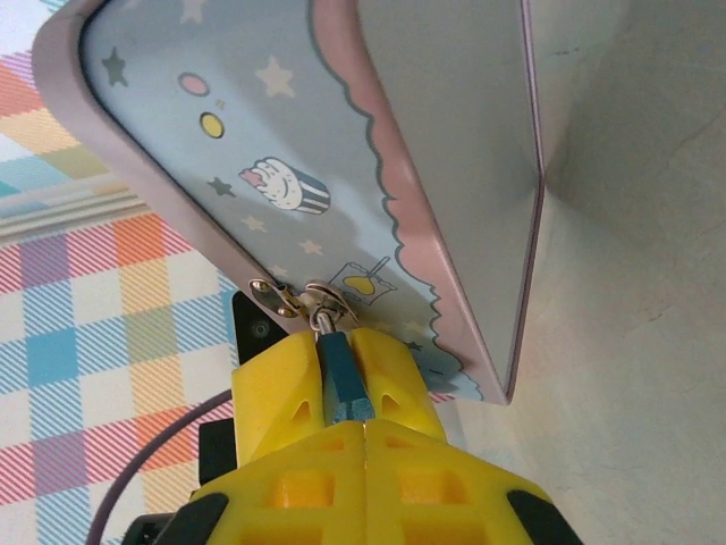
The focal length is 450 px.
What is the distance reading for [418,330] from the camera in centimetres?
13.4

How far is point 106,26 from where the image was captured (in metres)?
0.078

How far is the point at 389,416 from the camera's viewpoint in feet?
0.389

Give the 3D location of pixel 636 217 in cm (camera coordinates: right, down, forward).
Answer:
(10.4, -2.1, 16.5)

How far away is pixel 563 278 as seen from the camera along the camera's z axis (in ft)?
0.768

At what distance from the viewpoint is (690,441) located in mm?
164

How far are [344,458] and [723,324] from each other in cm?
13.2

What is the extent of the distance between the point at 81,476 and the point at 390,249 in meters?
0.843

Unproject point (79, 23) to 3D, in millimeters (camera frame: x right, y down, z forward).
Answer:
(-51, -46, 80)

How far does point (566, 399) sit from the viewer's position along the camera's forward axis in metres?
0.264

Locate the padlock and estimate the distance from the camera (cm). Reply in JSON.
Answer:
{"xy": [345, 380], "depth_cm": 11.0}

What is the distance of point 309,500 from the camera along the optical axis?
0.074 m

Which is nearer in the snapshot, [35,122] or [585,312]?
[585,312]

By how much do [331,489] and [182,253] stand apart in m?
0.798

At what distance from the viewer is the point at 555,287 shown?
246 millimetres

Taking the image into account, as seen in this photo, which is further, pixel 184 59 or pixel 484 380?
pixel 484 380

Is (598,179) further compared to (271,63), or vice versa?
(598,179)

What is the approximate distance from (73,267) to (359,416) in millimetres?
865
